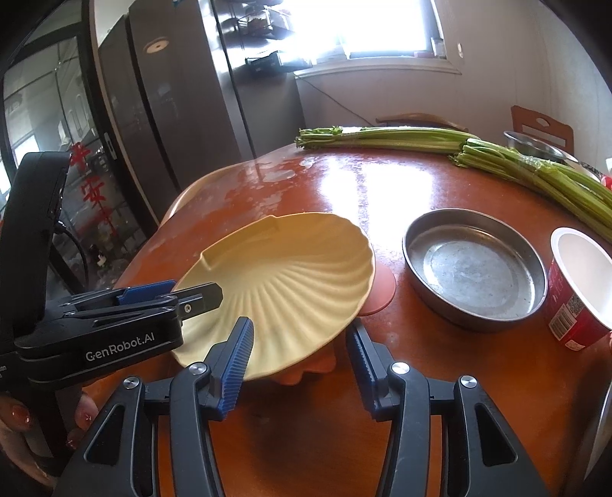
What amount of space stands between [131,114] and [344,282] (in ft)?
4.651

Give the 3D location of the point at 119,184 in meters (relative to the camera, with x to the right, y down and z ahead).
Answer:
(-1.266, -0.536, 1.210)

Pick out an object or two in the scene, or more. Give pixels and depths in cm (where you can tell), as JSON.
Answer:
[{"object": "round metal pan", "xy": [475, 268], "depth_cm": 16.5}, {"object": "red paper cup", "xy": [581, 283]}]

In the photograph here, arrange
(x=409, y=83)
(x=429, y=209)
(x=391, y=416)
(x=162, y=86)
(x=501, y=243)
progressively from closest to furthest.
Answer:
1. (x=391, y=416)
2. (x=501, y=243)
3. (x=429, y=209)
4. (x=162, y=86)
5. (x=409, y=83)

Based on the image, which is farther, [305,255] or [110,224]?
[110,224]

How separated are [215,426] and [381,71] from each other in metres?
1.419

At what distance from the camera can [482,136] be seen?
33.75 inches

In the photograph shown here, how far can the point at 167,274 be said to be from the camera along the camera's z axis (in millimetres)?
245

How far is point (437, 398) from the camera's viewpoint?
0.062 m

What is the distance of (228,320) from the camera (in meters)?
0.152

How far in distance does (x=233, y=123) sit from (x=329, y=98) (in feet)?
2.220

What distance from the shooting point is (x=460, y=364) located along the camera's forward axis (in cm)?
11.5

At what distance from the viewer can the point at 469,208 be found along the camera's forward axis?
9.24 inches

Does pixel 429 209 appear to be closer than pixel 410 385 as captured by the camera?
No

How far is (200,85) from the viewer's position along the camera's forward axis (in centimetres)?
63.2

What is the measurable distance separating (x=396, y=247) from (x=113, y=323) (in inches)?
8.62

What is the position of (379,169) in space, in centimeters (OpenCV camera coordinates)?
(12.8, -15.4, 35.5)

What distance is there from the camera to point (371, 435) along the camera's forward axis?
99 millimetres
